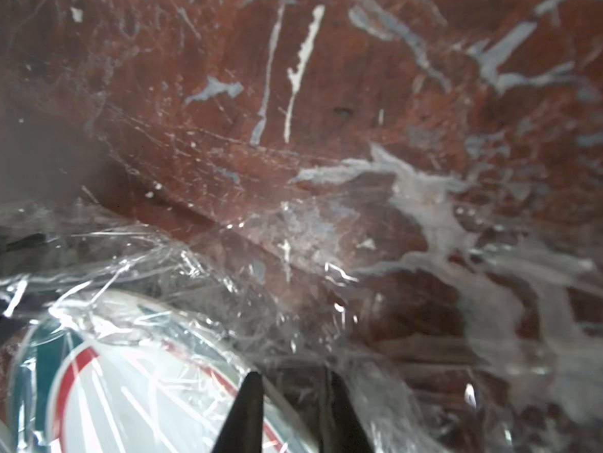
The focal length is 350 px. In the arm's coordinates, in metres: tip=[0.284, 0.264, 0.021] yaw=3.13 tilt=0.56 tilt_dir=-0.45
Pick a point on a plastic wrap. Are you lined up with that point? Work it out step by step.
Plastic wrap: pixel (557, 360)
Going straight down, the gripper lands at: (304, 366)
Error right in the image ≈ 0.058 m
Error up in the image ≈ 0.022 m
Image right, in the arm's axes = (cos(yaw), sin(yaw)) = (cos(3.13), sin(3.13)) = (-1.000, 0.012)
Image up, in the arm's axes = (-sin(yaw), cos(yaw)) = (-0.012, -1.000)
Move = error right × image right + error up × image up = 0.058 × (-1.000, 0.012) + 0.022 × (-0.012, -1.000) = (-0.058, -0.021) m
Goal = tip + move = (0.284, 0.264) + (-0.058, -0.021) = (0.226, 0.243) m
Length of the move = √((-0.058)² + (-0.021)²) = 0.062 m
Lined up (within 0.02 m)? 0.062 ≥ 0.02, so no
